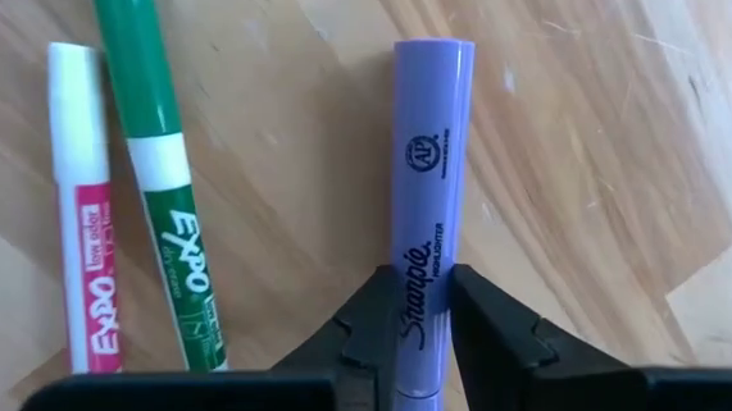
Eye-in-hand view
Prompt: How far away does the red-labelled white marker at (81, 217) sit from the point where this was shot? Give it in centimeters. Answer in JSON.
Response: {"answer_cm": 8.7}

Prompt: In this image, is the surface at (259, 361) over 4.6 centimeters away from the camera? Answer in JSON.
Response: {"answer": true}

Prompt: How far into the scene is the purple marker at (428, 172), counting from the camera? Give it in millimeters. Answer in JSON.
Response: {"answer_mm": 88}

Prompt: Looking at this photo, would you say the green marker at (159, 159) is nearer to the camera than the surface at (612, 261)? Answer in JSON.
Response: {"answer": true}

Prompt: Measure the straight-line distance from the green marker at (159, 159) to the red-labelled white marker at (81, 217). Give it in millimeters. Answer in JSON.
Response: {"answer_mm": 21}

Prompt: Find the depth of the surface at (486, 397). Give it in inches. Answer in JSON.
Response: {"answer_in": 2.9}

